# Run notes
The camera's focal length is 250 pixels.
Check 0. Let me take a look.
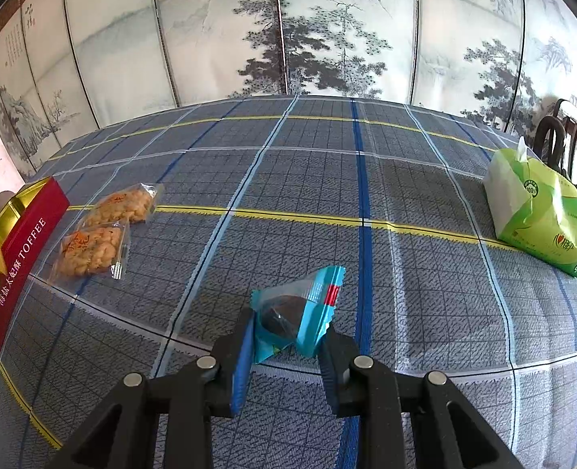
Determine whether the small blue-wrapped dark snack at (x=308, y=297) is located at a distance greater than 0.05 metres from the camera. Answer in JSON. {"estimate": true}
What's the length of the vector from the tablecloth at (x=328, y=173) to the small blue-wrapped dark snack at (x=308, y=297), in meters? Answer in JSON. {"estimate_m": 0.150}
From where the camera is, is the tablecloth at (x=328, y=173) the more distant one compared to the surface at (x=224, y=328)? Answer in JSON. {"estimate": true}
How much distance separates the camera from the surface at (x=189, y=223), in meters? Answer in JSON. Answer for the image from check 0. {"estimate_m": 0.188}
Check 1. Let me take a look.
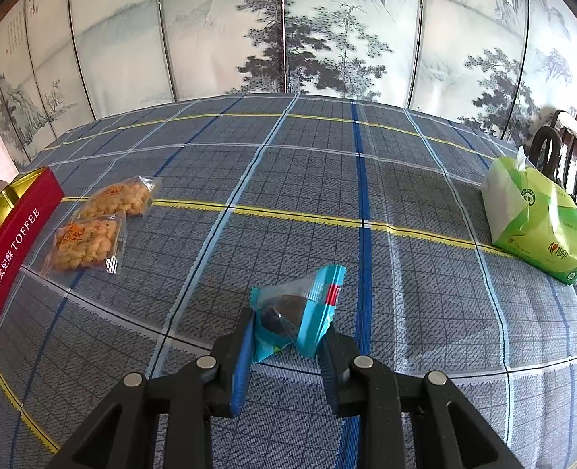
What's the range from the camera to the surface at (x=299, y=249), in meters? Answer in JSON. {"estimate_m": 0.161}
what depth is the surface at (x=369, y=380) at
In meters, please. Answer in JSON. {"estimate_m": 0.065}
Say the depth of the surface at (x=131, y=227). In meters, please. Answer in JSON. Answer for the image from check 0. {"estimate_m": 0.190}
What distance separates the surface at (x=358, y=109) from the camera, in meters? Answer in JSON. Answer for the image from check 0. {"estimate_m": 0.362}
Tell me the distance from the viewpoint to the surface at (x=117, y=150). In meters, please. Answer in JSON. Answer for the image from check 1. {"estimate_m": 0.302}
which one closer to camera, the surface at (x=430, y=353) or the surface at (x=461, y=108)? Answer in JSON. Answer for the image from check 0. {"estimate": "surface at (x=430, y=353)"}
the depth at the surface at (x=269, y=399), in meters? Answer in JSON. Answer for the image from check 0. {"estimate_m": 0.098}
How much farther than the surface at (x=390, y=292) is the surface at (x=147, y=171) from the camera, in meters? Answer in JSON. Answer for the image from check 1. {"estimate_m": 0.105}
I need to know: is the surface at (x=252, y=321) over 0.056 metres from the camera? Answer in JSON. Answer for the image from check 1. {"estimate": true}
